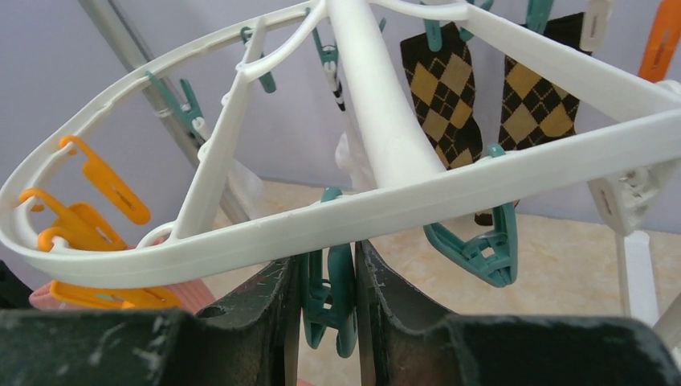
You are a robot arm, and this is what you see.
**I need to know: is the spot at (165, 107) nearer the camera than the spot at (422, 262) is? True or false?**
True.

**I need to know: is the spot at (562, 244) nearer the camera than the spot at (265, 355) is? True or false?**
False.

**I need to know: is the spot at (283, 143) nearer the camera than the spot at (370, 334) is? True or false?**
False.

**What's the camera's distance to the spot at (643, 289)?**
0.460 meters.

**How far off is the spot at (265, 355) from the spot at (283, 143)?**
0.712 meters.

